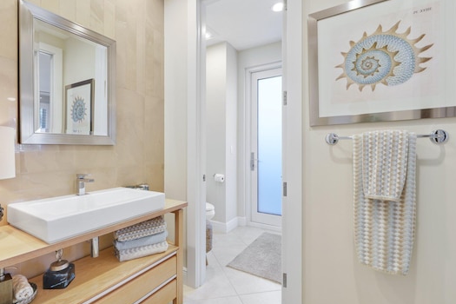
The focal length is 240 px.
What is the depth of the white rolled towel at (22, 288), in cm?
111.2
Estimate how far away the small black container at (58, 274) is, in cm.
125.4
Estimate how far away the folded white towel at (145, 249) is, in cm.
156.2
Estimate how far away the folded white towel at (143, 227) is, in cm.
158.5
